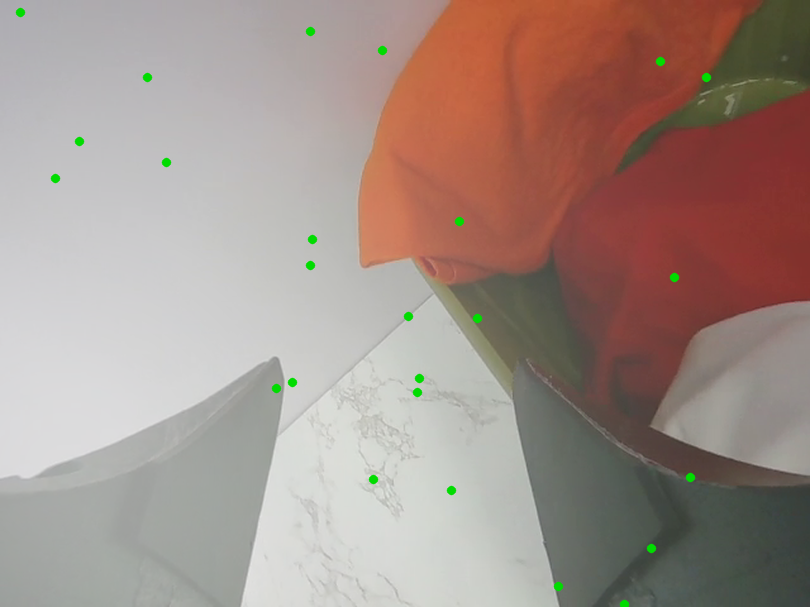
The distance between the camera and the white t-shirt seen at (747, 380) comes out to 16.6 cm.
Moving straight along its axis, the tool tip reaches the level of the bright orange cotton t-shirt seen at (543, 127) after 15.8 cm.
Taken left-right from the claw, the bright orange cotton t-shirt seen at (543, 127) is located 7.7 cm to the right.
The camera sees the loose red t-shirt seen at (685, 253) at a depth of 24.3 cm.
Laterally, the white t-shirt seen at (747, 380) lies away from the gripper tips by 11.9 cm to the right.
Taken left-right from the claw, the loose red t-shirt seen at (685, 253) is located 14.2 cm to the right.
